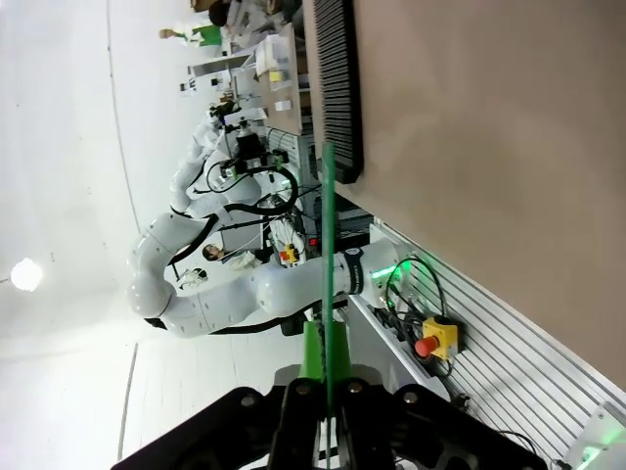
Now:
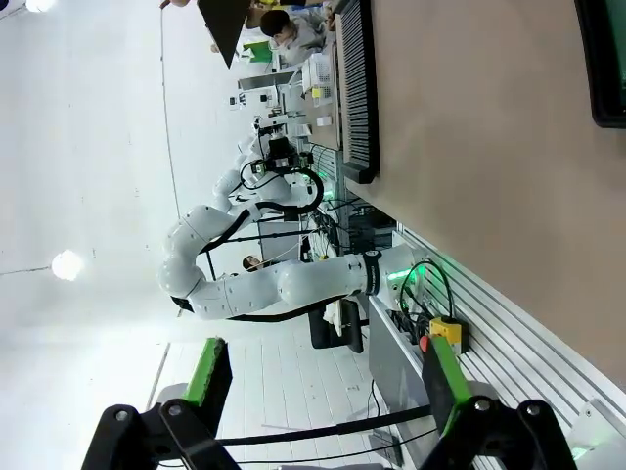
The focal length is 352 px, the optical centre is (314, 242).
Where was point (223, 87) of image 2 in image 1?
[173, 74]
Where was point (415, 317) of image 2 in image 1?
[402, 316]
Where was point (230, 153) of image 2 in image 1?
[182, 140]
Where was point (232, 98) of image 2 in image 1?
[182, 84]
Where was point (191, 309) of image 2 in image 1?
[164, 327]
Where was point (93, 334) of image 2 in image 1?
[60, 341]
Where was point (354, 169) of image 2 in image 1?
[338, 169]
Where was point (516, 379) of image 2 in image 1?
[520, 379]
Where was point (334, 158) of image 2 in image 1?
[295, 143]
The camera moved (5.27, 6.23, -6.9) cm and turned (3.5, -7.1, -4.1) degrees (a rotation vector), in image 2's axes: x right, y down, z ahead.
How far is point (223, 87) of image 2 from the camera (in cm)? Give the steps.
Same point in image 1: (173, 74)
Lens distortion: too large to triangulate
Depth by eye ≈ 454.5 cm
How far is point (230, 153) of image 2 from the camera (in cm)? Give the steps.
Same point in image 1: (182, 140)
Lens distortion: too large to triangulate
Depth by eye ≈ 488.3 cm
